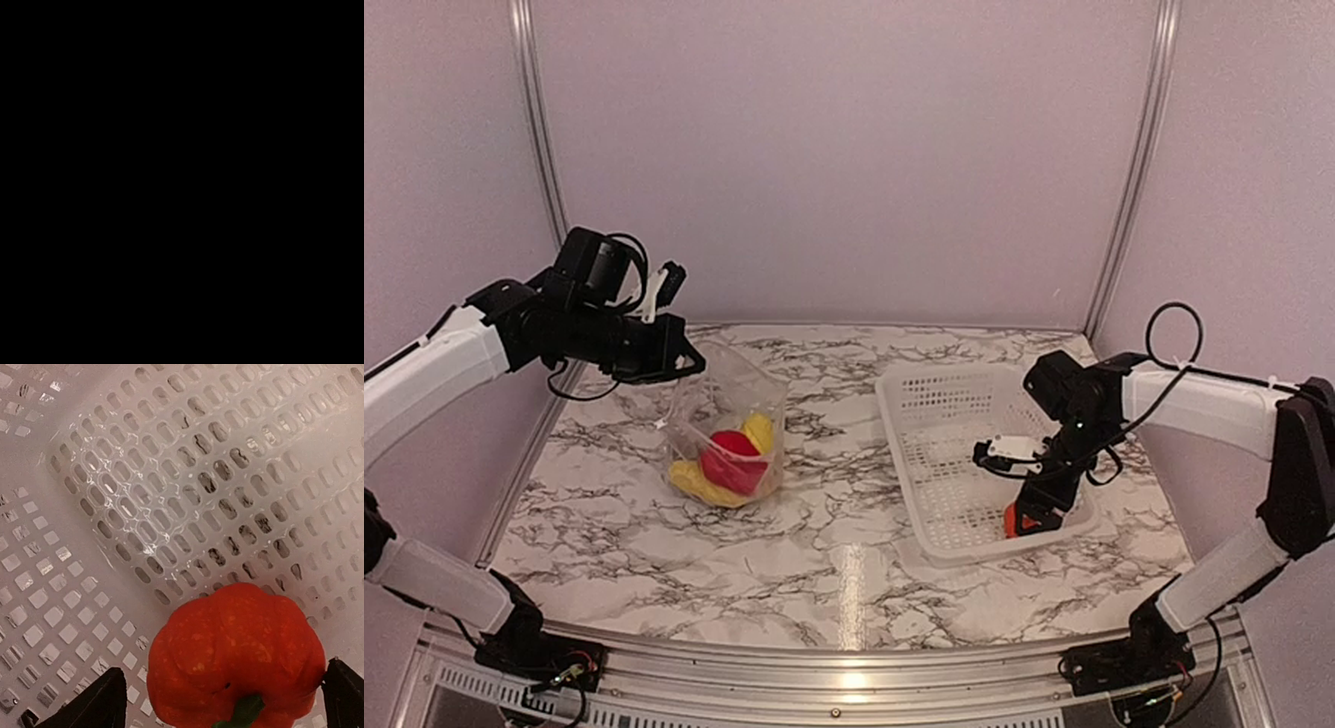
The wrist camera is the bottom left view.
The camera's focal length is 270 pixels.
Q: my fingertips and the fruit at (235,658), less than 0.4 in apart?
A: no
